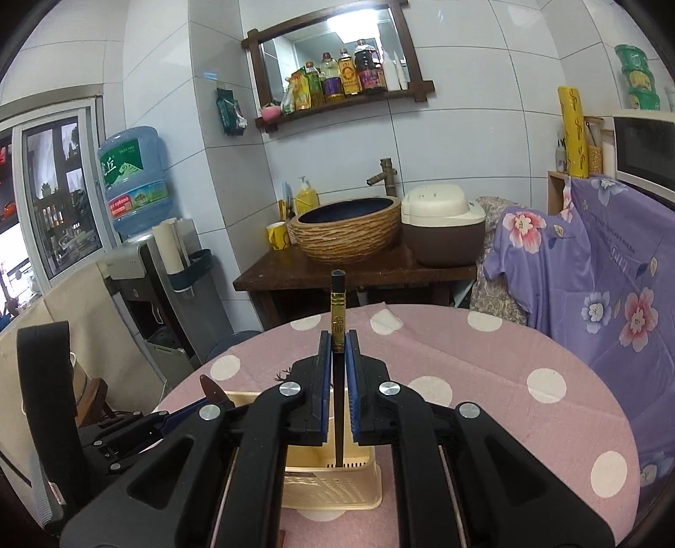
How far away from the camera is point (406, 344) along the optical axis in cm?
42.4

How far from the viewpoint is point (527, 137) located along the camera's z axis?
2.505 ft

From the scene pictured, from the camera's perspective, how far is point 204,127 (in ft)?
2.351

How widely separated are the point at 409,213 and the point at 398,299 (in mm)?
341

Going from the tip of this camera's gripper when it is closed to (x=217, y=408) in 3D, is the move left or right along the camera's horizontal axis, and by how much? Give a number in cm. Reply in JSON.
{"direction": "left", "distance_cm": 3.8}

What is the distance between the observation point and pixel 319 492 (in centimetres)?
15.8

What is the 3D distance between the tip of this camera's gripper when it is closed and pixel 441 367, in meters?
0.302

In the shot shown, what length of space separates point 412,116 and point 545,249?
715 mm

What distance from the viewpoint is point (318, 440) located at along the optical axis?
6.5 cm

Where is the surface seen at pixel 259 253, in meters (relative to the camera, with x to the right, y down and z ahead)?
(-0.324, -0.079, 1.038)

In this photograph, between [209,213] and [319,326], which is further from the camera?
[209,213]

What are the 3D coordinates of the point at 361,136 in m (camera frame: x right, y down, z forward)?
(0.100, -0.561, 0.969)

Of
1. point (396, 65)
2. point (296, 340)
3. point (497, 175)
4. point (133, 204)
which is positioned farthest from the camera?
point (497, 175)

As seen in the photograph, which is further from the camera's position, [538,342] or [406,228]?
[406,228]

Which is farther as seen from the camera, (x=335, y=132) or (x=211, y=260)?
(x=335, y=132)

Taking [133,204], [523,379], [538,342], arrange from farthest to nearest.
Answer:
[133,204] → [538,342] → [523,379]

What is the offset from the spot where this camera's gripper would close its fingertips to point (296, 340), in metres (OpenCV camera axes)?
(-0.083, 0.100, 0.375)

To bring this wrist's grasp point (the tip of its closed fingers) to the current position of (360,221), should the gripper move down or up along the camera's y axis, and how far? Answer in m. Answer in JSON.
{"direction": "up", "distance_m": 0.177}

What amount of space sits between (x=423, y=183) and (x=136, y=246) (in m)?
1.097

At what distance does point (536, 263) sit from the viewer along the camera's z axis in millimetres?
527

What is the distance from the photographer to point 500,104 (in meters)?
0.740

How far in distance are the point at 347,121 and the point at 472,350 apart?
96.9 cm

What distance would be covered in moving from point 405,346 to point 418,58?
1.068 metres

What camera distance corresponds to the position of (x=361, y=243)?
74.4 centimetres

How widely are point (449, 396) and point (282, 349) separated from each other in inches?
12.53

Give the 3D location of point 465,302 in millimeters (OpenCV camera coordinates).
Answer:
(373, 88, 687)

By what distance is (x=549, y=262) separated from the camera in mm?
512
